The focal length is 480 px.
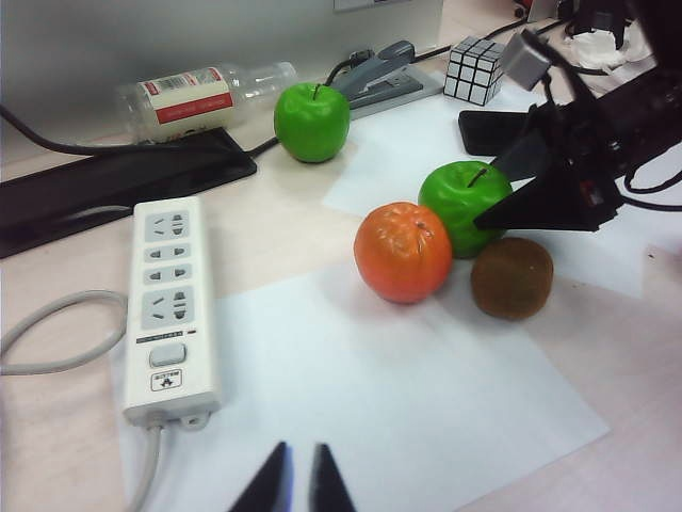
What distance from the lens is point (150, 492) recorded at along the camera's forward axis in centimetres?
29.0

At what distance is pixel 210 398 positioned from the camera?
0.31 m

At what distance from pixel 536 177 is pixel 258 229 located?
0.802 feet

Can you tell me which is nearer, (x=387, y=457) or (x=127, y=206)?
(x=387, y=457)

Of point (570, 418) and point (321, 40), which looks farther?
point (321, 40)

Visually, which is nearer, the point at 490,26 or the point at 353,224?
the point at 353,224

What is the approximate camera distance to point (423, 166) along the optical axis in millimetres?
528

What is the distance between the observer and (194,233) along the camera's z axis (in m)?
0.39

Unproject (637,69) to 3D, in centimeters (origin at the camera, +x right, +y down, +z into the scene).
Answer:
(41.7, -27.2, 70.5)

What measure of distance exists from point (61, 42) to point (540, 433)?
54.2cm

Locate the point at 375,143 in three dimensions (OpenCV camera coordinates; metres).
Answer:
(0.029, -0.131, 0.558)

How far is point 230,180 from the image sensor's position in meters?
0.50

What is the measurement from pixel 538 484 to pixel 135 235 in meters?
0.34

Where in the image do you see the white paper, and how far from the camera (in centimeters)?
(384, 405), 33.2 centimeters

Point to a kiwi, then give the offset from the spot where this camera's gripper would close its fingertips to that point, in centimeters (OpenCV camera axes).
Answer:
(514, 280), offset (13.1, -2.1, 26.5)

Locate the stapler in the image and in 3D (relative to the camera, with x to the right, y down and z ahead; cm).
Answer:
(380,75), at (3.8, -22.6, 60.2)

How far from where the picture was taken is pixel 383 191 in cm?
49.6

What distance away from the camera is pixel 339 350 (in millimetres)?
362

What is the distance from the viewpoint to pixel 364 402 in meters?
0.33

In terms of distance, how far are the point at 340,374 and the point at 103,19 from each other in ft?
1.37
